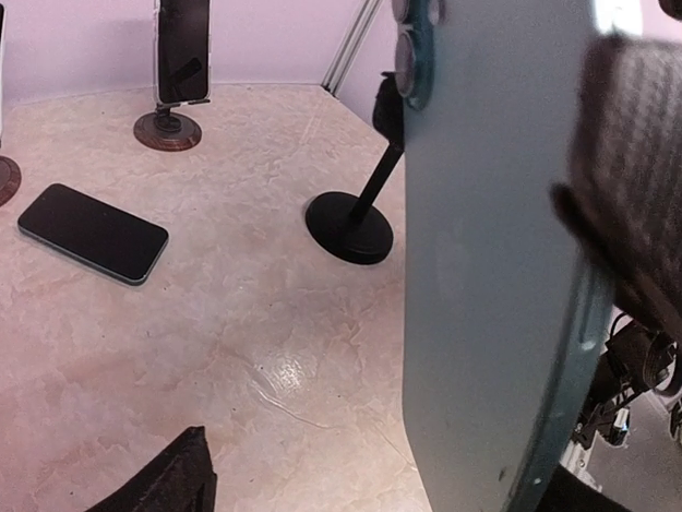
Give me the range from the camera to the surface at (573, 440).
37.2 centimetres
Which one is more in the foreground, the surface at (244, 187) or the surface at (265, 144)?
the surface at (244, 187)
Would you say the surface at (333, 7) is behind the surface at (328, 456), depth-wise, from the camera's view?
yes
